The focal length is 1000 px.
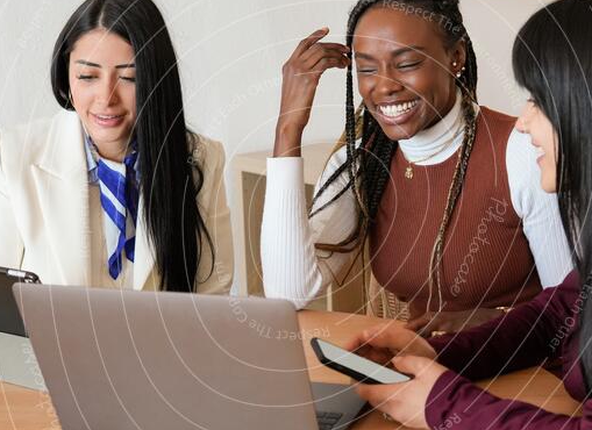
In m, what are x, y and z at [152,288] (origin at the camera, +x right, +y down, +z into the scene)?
(-0.25, 0.13, 1.77)

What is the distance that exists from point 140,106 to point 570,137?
2.72ft

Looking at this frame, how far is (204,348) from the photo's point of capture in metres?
1.00

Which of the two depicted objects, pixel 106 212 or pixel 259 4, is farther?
pixel 259 4

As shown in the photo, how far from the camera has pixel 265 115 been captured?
304cm

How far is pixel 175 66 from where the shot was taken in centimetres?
174

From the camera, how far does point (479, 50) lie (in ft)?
10.5

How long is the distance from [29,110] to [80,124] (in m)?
0.82

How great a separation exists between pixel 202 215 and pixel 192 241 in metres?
0.06

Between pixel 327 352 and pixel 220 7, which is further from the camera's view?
pixel 220 7

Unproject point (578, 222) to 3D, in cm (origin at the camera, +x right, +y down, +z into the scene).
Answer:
(33, 1, 117)

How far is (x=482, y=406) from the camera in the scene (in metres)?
1.04

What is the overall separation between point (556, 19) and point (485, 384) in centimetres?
45

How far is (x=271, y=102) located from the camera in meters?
3.06

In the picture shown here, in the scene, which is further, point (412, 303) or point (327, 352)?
point (412, 303)

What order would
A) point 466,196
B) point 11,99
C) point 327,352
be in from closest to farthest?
point 327,352
point 466,196
point 11,99

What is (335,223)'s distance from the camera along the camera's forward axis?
180cm

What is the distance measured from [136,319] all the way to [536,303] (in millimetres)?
609

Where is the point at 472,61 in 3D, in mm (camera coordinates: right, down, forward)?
(319, -278, 1810)

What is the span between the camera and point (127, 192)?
5.74 ft

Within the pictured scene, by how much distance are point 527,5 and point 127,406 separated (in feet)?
8.38

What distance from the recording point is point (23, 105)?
251cm

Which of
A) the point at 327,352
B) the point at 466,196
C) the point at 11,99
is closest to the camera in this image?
the point at 327,352
